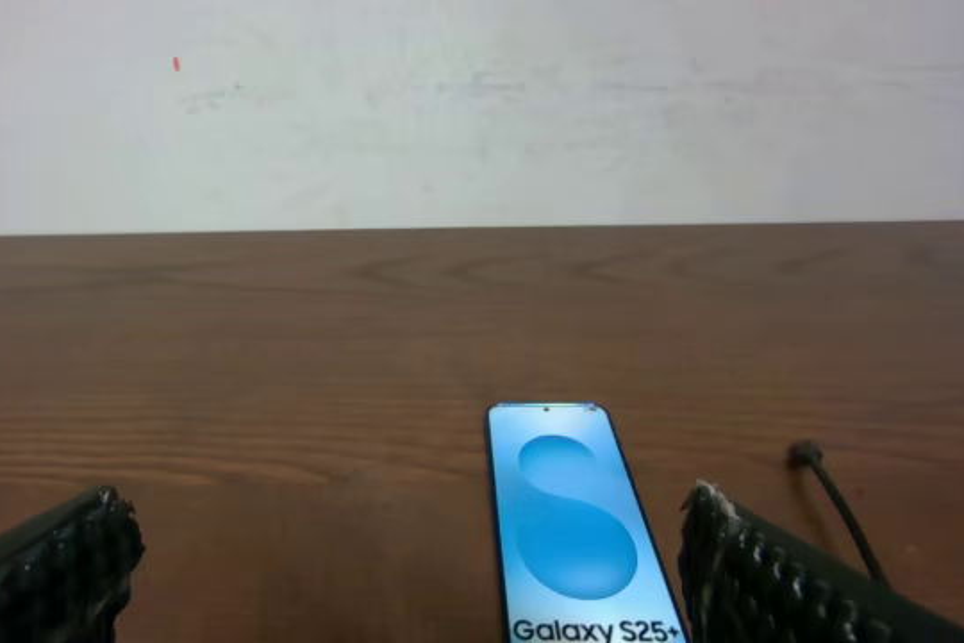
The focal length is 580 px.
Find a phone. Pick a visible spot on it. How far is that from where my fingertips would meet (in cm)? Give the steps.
Where the fingertips would meet: at (409, 527), depth ~ 9.5 cm
Phone: at (586, 592), depth ~ 26.0 cm
Forward = object depth - fingertip depth = 26.0 - 9.5 = 16.5 cm
Right of the fingertips ~ 7.8 cm
Down from the fingertips ~ 8.8 cm
Straight-line distance = sqrt(forward**2 + right**2 + down**2) = sqrt(16.5**2 + 7.8**2 + 8.8**2) = 20.3 cm
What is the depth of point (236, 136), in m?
0.568
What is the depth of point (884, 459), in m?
0.329
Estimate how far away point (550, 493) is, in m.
0.304
